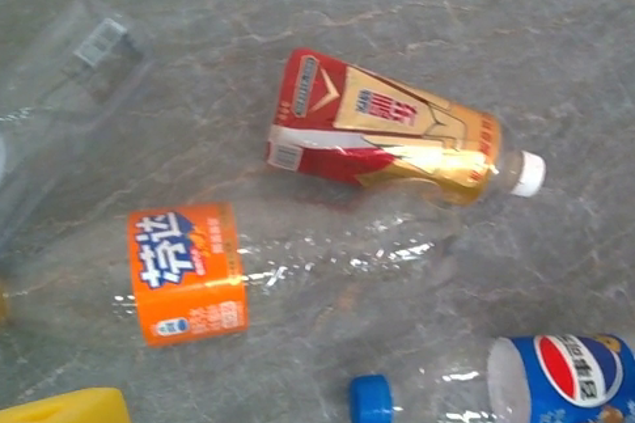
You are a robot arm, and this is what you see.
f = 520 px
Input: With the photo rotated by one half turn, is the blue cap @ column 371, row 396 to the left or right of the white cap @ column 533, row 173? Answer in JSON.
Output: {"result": "right"}
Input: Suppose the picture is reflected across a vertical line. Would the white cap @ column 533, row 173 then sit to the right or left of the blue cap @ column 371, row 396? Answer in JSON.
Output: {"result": "left"}
